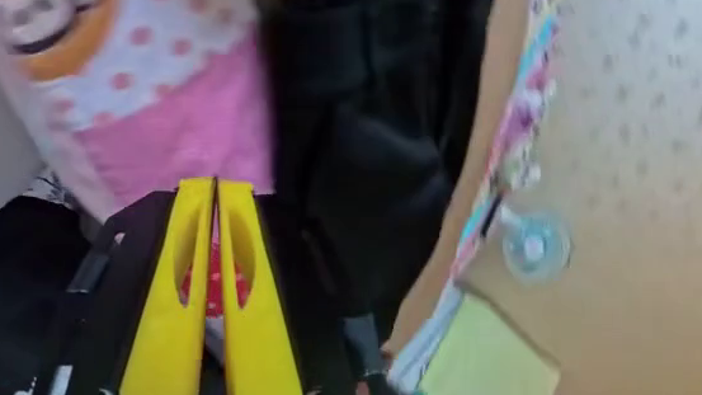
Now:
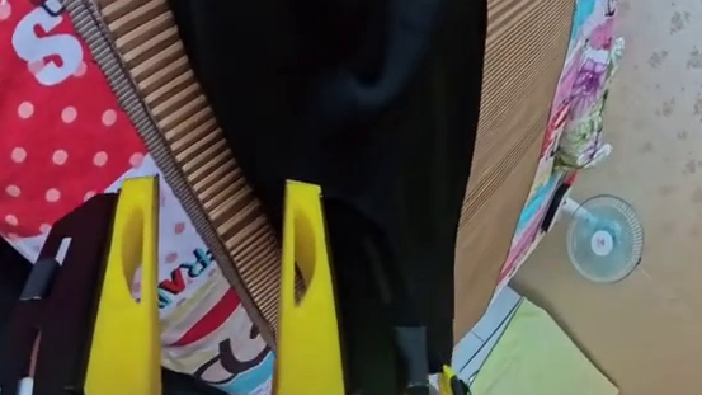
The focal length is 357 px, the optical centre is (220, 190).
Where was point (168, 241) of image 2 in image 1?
hidden
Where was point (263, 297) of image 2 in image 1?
hidden
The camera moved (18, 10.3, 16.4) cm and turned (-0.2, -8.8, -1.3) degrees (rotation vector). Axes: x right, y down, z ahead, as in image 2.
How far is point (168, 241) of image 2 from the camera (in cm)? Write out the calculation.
Same point in image 1: hidden, so can't triangulate
Estimated depth ≈ 24.1 cm
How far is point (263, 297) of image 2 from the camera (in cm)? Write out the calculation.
Same point in image 1: hidden, so can't triangulate
Estimated depth ≈ 33.1 cm
